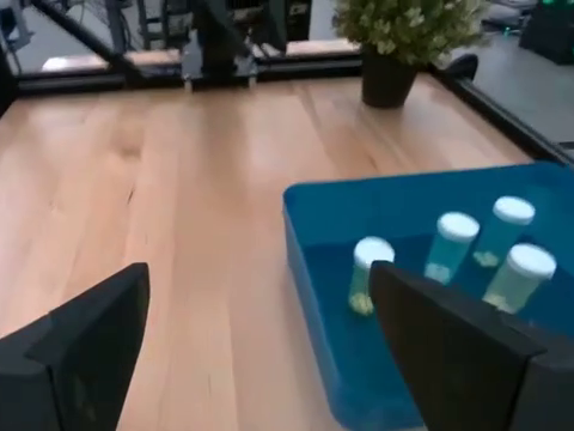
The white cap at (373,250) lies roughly 0.18 m from the fingertips.
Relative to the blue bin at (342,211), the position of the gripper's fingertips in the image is lower.
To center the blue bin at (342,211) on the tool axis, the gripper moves 0.09 m to the right and 0.06 m down.
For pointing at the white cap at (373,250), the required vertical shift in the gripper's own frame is down.
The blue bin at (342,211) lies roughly 0.26 m from the fingertips.
